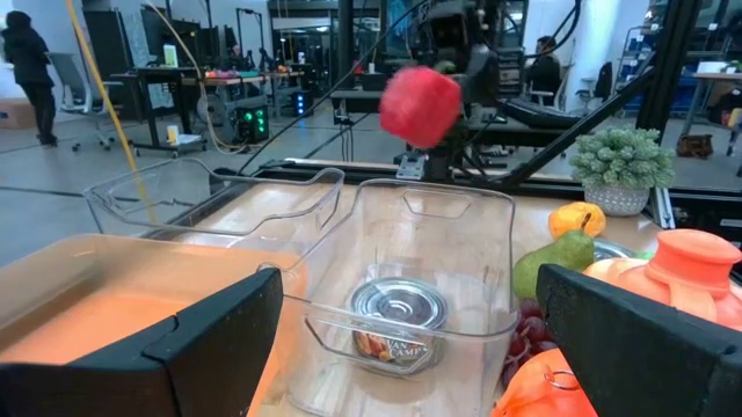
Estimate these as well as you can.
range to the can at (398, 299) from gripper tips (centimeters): 29
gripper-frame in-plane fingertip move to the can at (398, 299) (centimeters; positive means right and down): 1, 16
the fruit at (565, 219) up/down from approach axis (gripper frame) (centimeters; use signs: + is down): 11
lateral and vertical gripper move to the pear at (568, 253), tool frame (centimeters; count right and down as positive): 17, 10
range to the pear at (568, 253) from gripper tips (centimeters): 29
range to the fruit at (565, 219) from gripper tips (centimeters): 43
